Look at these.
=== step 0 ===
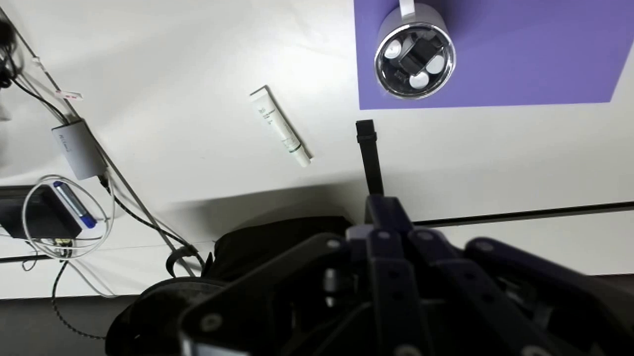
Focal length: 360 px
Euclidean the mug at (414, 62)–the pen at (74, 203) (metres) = 0.744
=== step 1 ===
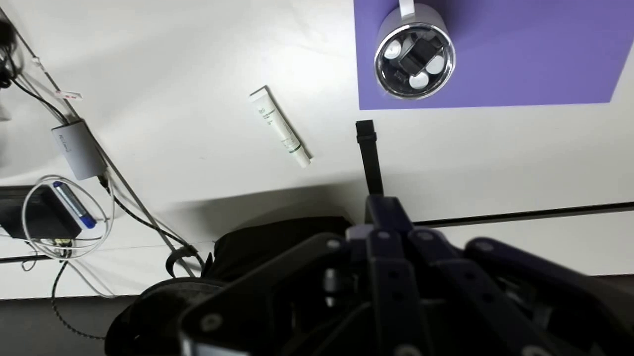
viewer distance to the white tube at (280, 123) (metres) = 0.569
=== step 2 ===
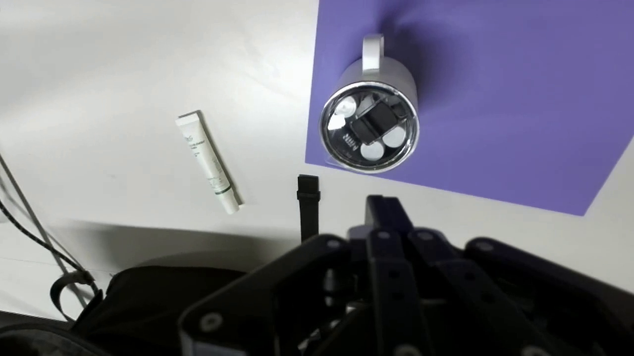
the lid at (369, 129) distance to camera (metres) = 0.310
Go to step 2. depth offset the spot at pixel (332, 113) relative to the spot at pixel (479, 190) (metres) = -0.111
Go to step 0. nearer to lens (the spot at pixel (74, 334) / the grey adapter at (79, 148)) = grey adapter at (79, 148)
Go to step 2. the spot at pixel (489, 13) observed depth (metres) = 0.333
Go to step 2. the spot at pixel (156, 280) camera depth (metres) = 0.567
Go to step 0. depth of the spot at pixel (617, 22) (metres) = 0.423
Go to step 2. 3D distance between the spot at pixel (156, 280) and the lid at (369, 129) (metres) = 0.440
